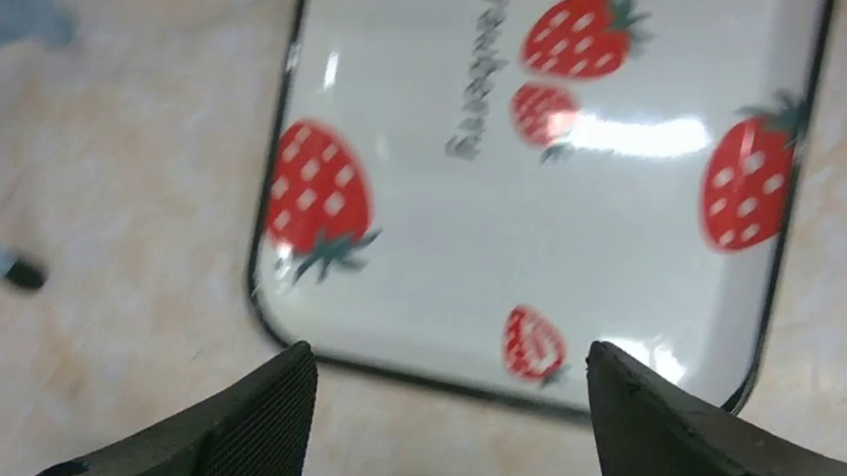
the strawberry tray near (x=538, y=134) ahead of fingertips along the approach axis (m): 0.18
